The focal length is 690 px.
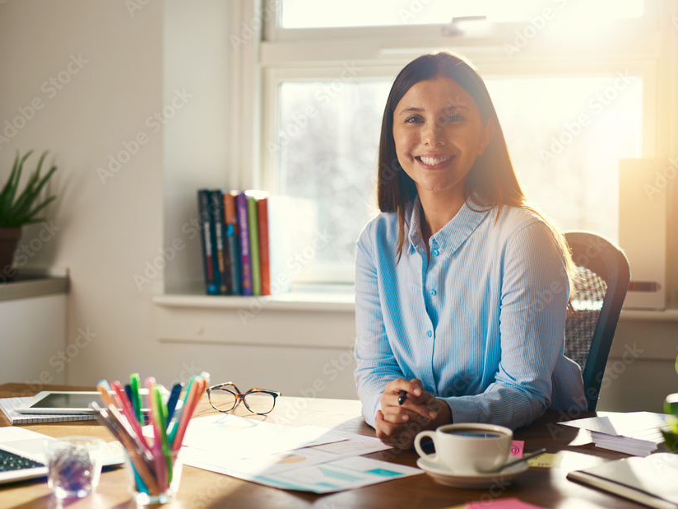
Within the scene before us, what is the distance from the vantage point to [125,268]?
7.76ft

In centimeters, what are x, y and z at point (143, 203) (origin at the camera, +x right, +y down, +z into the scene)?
(-66, -17, 234)

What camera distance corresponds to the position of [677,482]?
0.80m

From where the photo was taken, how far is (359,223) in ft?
8.33

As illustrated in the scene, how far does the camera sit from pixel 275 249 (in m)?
2.34

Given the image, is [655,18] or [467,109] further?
[655,18]

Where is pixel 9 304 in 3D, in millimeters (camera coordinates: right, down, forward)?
(-1011, 153, 2140)

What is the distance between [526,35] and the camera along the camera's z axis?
2.33 meters

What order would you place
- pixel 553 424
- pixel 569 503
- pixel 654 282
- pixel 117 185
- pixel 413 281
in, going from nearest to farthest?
1. pixel 569 503
2. pixel 553 424
3. pixel 413 281
4. pixel 654 282
5. pixel 117 185

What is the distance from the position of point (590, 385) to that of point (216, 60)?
1.73m

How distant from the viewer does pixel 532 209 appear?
1.39 m

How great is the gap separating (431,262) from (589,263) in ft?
1.34

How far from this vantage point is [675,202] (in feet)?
7.09

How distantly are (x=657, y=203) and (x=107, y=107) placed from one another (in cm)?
181

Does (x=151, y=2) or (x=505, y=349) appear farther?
(x=151, y=2)

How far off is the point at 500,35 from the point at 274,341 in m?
1.30

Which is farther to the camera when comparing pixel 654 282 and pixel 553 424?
pixel 654 282

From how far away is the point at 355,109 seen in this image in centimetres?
253

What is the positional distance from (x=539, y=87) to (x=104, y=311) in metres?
1.69

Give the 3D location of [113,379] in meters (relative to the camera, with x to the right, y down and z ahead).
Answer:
(-0.79, 0.43, 2.42)

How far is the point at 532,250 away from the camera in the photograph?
1.28 meters

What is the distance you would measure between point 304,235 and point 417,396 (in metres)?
1.53

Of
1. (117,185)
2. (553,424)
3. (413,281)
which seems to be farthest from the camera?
(117,185)
